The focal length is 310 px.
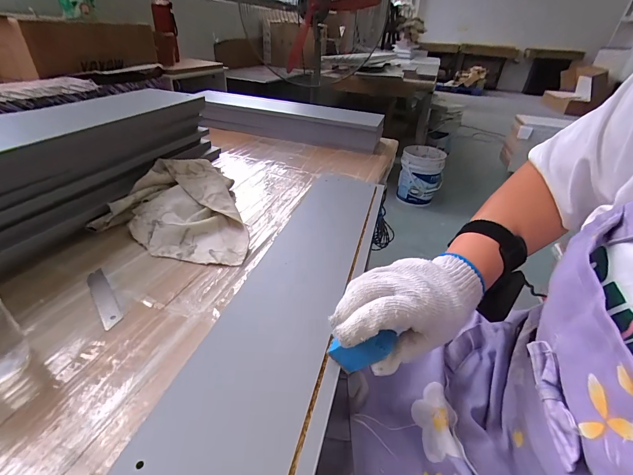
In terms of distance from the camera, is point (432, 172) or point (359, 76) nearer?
point (359, 76)

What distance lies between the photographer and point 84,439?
22.6 cm

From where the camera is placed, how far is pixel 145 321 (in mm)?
320

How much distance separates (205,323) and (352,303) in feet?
0.544

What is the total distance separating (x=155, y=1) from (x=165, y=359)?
1.652m

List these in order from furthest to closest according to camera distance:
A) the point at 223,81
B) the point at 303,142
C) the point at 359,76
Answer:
the point at 359,76
the point at 223,81
the point at 303,142

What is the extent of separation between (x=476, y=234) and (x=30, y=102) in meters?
0.900

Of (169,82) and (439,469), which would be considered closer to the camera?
(439,469)

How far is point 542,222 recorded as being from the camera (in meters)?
0.334

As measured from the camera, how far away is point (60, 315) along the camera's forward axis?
1.030 feet

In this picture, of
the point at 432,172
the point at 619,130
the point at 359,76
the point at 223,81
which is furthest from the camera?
the point at 432,172

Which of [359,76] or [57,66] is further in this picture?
[359,76]

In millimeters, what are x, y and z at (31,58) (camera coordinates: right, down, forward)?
(-760, -477, 821)

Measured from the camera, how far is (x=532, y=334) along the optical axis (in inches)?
13.54

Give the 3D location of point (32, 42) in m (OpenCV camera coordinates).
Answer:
(-0.746, -0.514, 0.810)

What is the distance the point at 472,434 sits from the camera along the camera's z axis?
0.974ft

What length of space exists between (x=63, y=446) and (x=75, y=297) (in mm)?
165

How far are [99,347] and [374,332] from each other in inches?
10.09

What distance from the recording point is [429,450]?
28.6 cm

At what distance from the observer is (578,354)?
19.1 centimetres

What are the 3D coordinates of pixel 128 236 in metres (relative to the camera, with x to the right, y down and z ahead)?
(-0.262, -0.002, 0.431)

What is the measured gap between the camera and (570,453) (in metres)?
0.191

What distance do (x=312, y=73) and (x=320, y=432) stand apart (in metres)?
2.399
